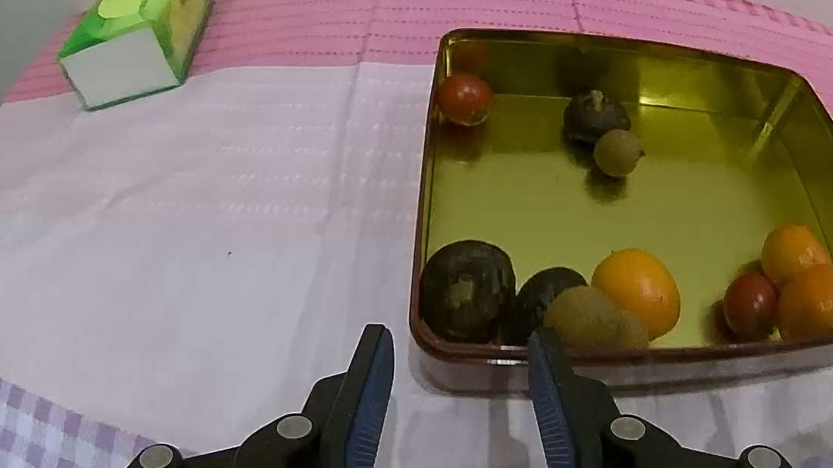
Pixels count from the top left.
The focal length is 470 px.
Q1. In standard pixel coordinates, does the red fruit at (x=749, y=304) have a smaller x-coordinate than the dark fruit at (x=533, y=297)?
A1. No.

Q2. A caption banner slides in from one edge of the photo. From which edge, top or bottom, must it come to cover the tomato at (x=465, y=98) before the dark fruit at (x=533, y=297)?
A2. Top.

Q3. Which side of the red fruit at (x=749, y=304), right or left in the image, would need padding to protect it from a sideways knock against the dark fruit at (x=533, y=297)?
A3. Left.

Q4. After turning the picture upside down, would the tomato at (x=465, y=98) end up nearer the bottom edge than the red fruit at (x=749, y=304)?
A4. Yes.

